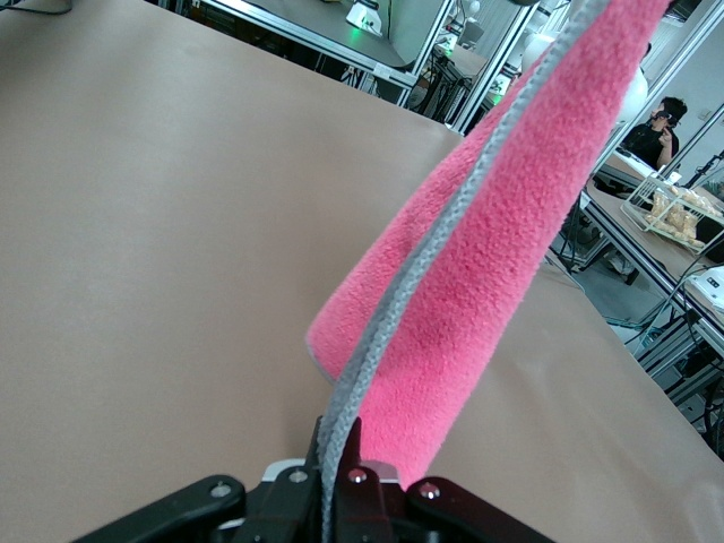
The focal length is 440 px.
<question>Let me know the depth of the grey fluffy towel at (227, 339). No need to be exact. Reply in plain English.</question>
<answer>I can't find the grey fluffy towel in this picture.</answer>
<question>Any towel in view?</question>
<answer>yes</answer>
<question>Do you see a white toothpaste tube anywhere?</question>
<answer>no</answer>
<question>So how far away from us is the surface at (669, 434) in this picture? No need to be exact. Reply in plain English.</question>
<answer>Measured from the camera, the surface at (669, 434) is 694 mm away.</answer>
